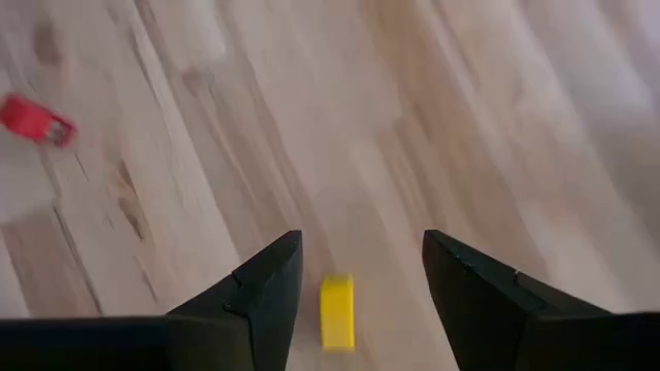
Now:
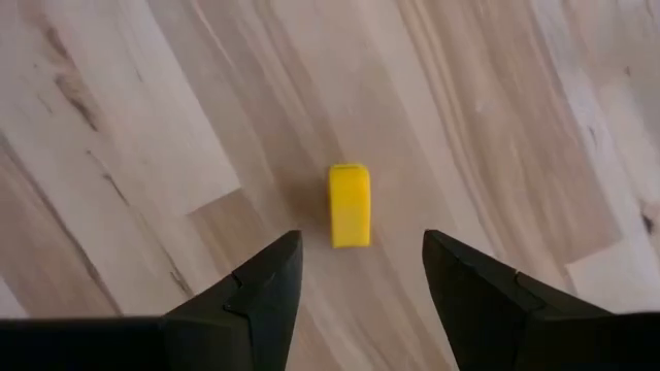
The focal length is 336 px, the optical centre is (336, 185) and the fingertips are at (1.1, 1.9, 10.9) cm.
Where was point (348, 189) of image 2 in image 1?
[336, 295]
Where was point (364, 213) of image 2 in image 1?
[349, 318]
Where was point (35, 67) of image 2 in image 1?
[107, 193]
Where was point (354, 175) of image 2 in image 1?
[342, 282]
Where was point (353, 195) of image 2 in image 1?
[340, 301]
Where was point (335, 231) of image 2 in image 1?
[324, 333]
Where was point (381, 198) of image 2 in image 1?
[365, 305]
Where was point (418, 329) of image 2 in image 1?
out of view
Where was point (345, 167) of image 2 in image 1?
[336, 276]
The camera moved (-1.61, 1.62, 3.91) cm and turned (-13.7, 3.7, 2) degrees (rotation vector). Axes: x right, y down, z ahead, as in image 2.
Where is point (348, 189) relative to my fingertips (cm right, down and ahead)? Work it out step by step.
In image 1: (336, 295)
Lens distortion: small
Without the rotation = (336, 295) rotated by (13.7, -3.7, -2) degrees = (317, 211)
Shift in x = 317 - 348 = -31 px
Pixels from centre = 317 - 336 = -19 px
Depth = (focal length * move right - pixels from centre * move ahead) / shift = (336 * (-1.61) - (-19) * 3.91) / (-31) = (-540.96 - (-74.29)) / (-31) = -466.67 / (-31) = 15.1 cm
Right of the camera = (x - centre x) * depth / focal length = (348 - 336) * 15.1 / 336 = 0.5 cm
Down from the camera = (y - centre y) * depth / focal length = (189 - 185) * 15.1 / 336 = 0.2 cm
Offset = (right, down, depth) - fingertips = (0.5, 0.2, 15.1) - (1.1, 1.9, 10.9) = (-0.6, -1.7, 4.2) cm
Between the fingers? no
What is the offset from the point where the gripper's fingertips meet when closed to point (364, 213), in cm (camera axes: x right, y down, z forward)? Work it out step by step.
In image 1: (349, 318)
Lens distortion: small
Without the rotation = (349, 318) rotated by (13.7, -3.7, -2) degrees = (330, 231)
Shift in x = 330 - 364 = -34 px
Pixels from centre = 330 - 336 = -6 px
Depth = (focal length * move right - pixels from centre * move ahead) / shift = (336 * (-1.61) - (-6) * 3.91) / (-34) = (-540.96 - (-23.46)) / (-34) = -517.5 / (-34) = 15.2 cm
Right of the camera = (x - centre x) * depth / focal length = (364 - 336) * 15.2 / 336 = 1.3 cm
Down from the camera = (y - centre y) * depth / focal length = (213 - 185) * 15.2 / 336 = 1.3 cm
Offset = (right, down, depth) - fingertips = (1.3, 1.3, 15.2) - (1.1, 1.9, 10.9) = (0.2, -0.6, 4.3) cm
Between the fingers? no
